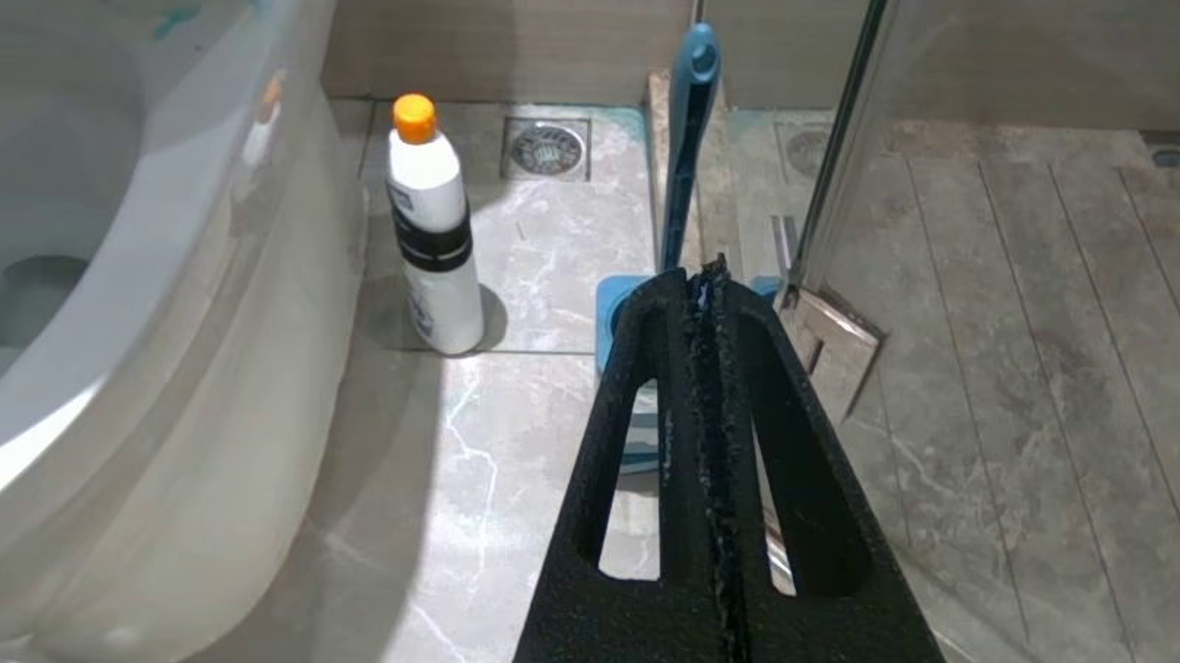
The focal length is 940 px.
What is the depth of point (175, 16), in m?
0.54
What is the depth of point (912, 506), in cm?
57.9
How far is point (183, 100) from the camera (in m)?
0.51
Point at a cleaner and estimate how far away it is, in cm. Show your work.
Location: (433, 232)
Edges: (395, 230), (469, 217)
Size in pixels = sqrt((469 - 395)**2 + (230 - 217)**2) = 75 px
Real size ~ 6.2 cm
Depth = focal length * real size / size in pixels = 940 * 6.2 / 75 = 77.7 cm
